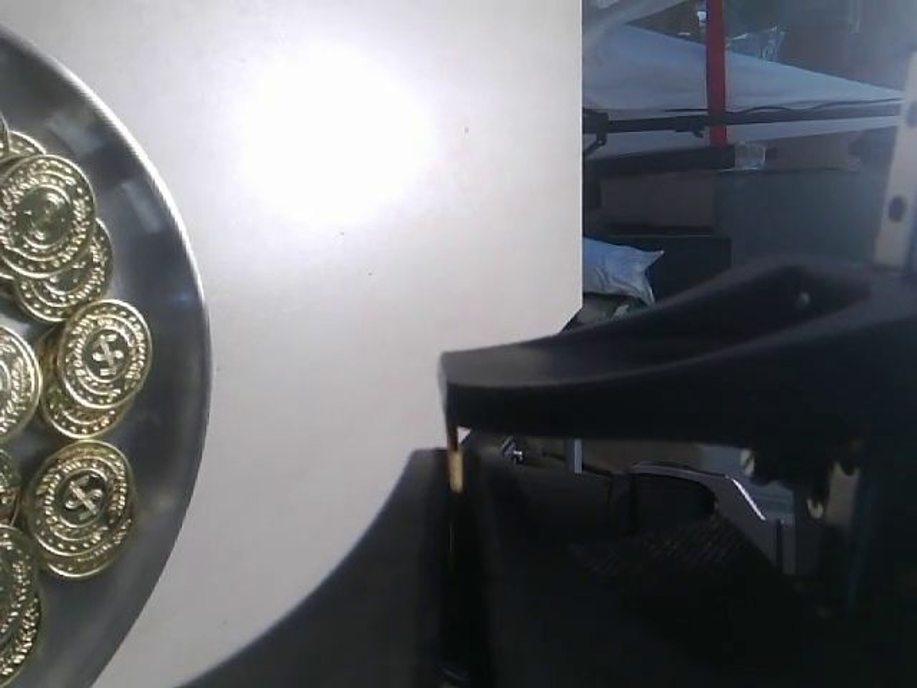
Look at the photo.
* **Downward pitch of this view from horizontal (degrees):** 22
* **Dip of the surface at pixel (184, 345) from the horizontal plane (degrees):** 23
